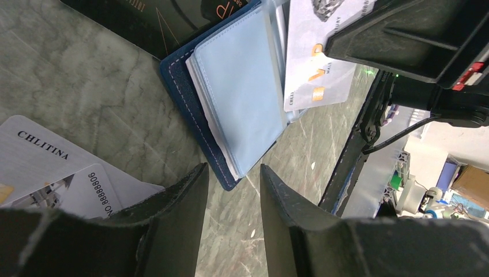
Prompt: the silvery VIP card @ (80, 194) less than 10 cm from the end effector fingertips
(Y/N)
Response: Y.

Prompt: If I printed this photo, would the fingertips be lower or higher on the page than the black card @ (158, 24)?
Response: In the photo, the fingertips appear lower than the black card @ (158, 24).

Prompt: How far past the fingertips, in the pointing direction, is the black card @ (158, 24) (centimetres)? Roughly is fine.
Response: 3 cm along the approach axis.

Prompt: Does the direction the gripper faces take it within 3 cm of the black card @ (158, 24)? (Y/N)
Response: N.

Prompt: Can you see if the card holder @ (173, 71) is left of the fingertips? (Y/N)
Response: Y.

